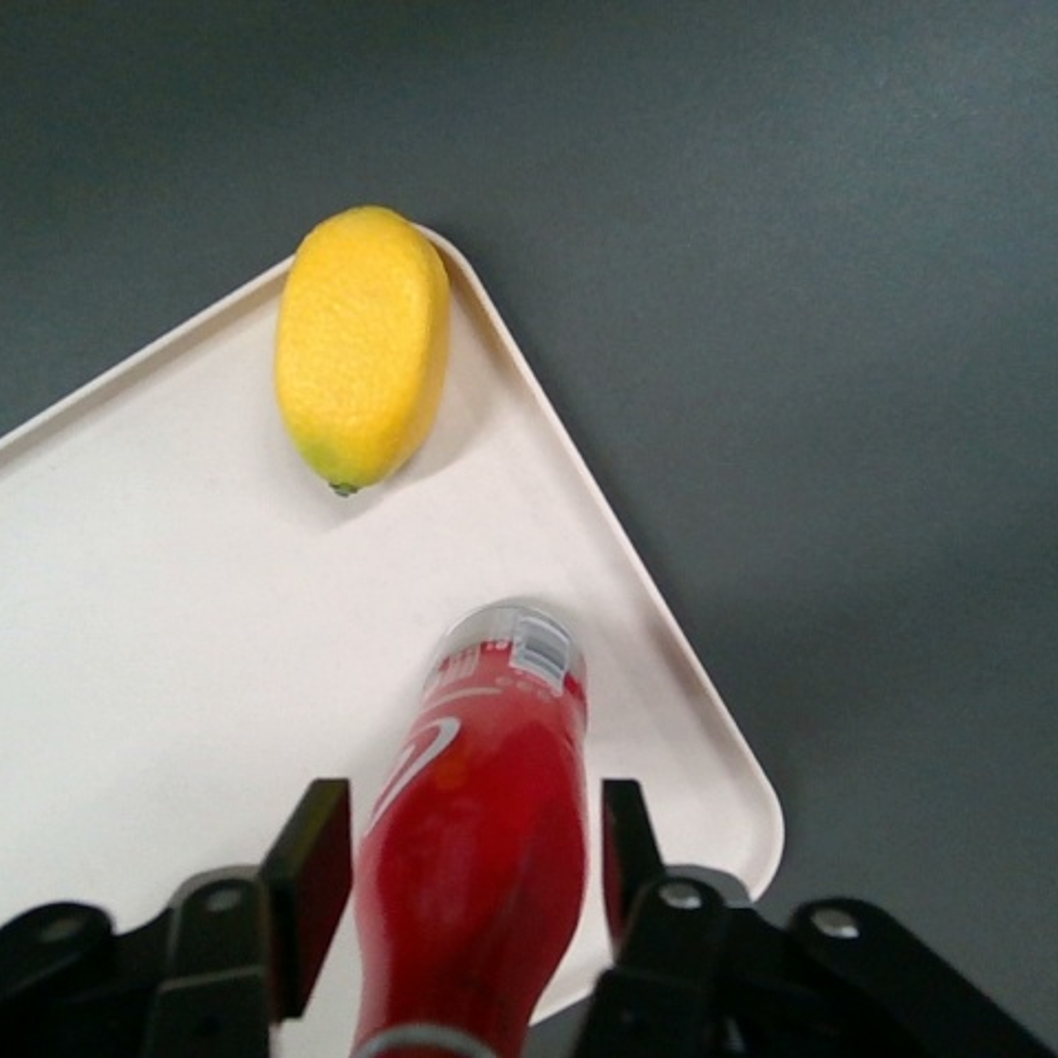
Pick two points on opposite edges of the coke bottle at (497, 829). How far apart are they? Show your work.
Real size ≈ 3.8 cm
Edges: (366, 829), (587, 829)
Size in the image = 587 - 366 = 221 px
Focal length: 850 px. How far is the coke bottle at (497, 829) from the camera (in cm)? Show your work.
Depth = focal length × real size / size in the image = 850 × 3.8 / 221 = 14.6 cm
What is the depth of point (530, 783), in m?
0.148
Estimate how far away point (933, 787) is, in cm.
29.4
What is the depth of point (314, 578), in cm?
29.1
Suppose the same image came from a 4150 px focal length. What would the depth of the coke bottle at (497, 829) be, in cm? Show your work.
Depth = focal length × real size / size in the image = 4150 × 3.8 / 221 = 71.4 cm
